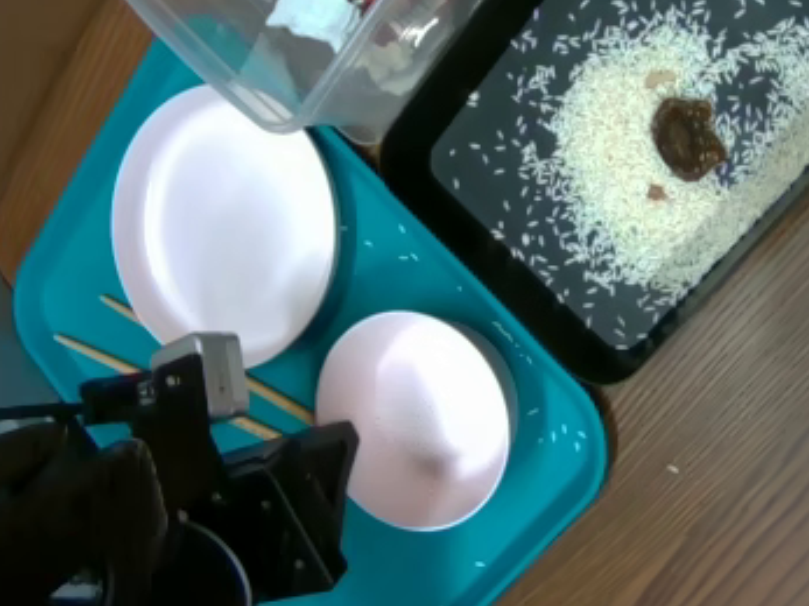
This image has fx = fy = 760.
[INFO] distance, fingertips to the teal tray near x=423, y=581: 42.6 cm.
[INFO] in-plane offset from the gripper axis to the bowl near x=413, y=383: 6.5 cm to the left, 21.5 cm down.
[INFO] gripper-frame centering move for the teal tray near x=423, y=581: 6.1 cm to the left, 33.5 cm down.
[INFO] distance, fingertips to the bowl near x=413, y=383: 37.4 cm.
